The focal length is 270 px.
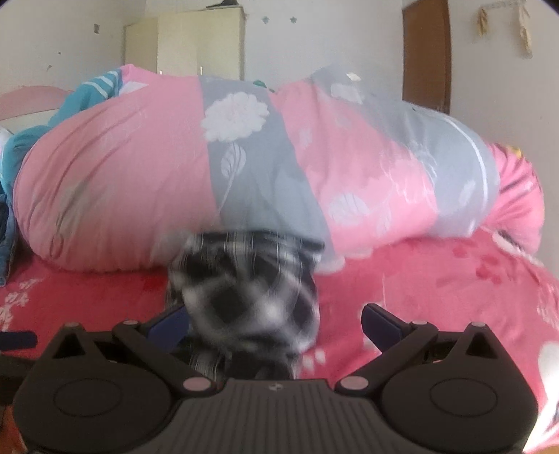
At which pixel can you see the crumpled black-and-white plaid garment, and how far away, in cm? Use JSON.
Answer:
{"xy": [247, 301], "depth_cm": 23.8}

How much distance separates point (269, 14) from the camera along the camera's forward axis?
199.6 cm

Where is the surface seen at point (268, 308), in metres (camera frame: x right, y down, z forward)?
(-0.011, 0.076, 0.246)

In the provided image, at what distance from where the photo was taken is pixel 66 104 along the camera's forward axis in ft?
1.262

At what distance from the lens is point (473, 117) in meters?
1.381

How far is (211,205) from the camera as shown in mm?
364

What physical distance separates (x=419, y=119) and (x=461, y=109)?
158.7 centimetres

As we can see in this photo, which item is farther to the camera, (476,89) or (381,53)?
(381,53)

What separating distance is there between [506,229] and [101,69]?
2557mm

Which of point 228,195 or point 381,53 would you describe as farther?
point 381,53

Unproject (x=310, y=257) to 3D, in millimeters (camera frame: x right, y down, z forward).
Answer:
(43, 42, 372)

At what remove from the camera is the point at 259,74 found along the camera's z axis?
2.248 meters

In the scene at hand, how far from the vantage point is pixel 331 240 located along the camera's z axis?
1.302 ft

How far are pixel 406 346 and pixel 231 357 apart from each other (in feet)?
0.617

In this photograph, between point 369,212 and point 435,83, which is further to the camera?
point 435,83

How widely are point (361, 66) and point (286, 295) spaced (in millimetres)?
2685

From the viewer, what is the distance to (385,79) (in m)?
2.270

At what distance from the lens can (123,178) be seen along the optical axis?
1.146 ft
